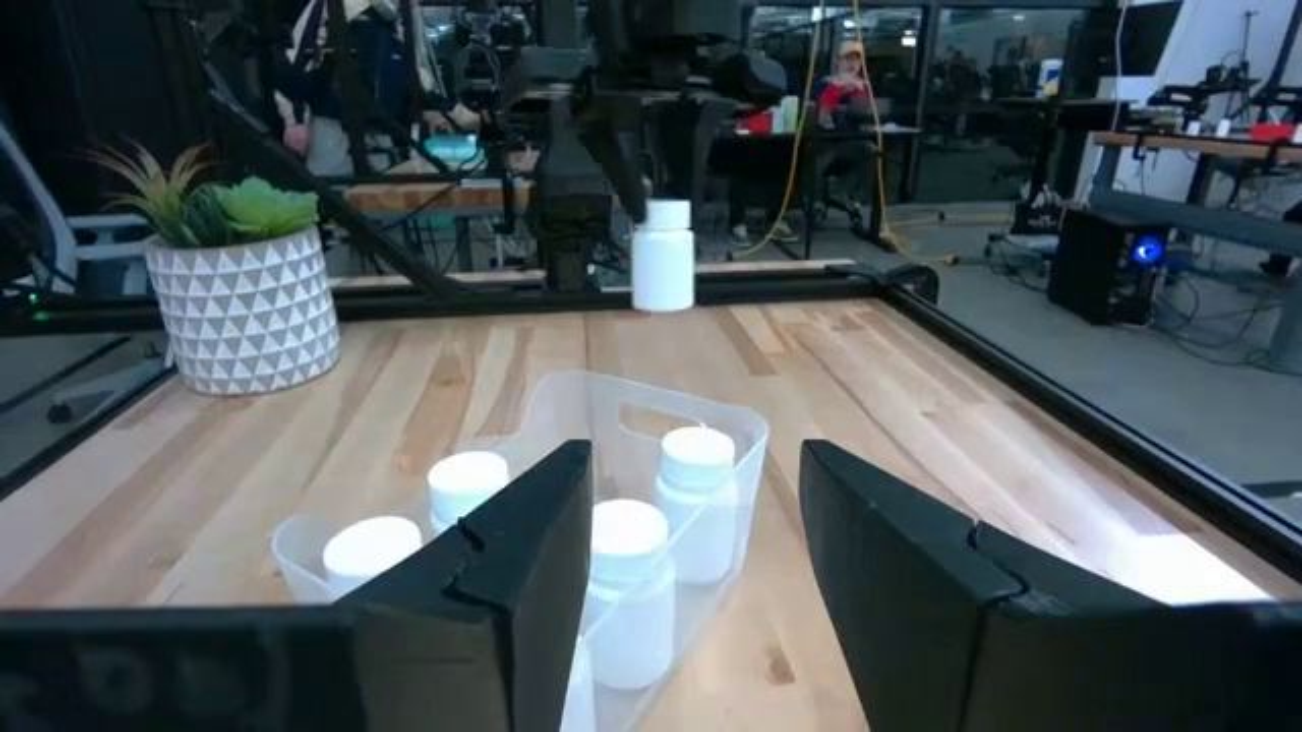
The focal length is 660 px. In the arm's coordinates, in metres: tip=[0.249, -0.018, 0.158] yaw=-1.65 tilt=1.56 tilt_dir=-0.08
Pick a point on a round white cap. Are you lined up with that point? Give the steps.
Round white cap: at (698, 450)
Spot straight below the gripper: below the image
Gap right in the image ≈ 0.009 m
Gap up in the image ≈ 0.185 m
Image right, in the arm's axes = (cos(yaw), sin(yaw)) = (cos(-1.65), sin(-1.65)) = (-0.079, -0.997)
Image up, in the arm's axes = (-sin(yaw), cos(yaw)) = (0.997, -0.079)
Move = gap right × image right + gap up × image up = 0.009 × (-0.079, -0.997) + 0.185 × (0.997, -0.079) = (0.184, -0.024) m
New position = tip + move = (0.249, -0.018) + (0.184, -0.024) = (0.433, -0.042) m
Distance to move = √(0.184² + (-0.024)²) = 0.186 m
Lined up (within 0.02 m)? 0.186 ≥ 0.02, so no
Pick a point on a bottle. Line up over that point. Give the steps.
Bottle: at (631, 570)
Spot straight below the gripper: below the image
Gap right in the image ≈ -0.022 m
Gap up in the image ≈ 0.111 m
Image right, in the arm's axes = (cos(yaw), sin(yaw)) = (cos(-1.65), sin(-1.65)) = (-0.079, -0.997)
Image up, in the arm's axes = (-sin(yaw), cos(yaw)) = (0.997, -0.079)
Move = gap right × image right + gap up × image up = -0.022 × (-0.079, -0.997) + 0.111 × (0.997, -0.079) = (0.112, 0.013) m
New position = tip + move = (0.249, -0.018) + (0.112, 0.013) = (0.361, -0.005) m
Distance to move = √(0.112² + 0.013²) = 0.113 m
Already lined up (within 0.02 m)? 0.113 ≥ 0.02, so no
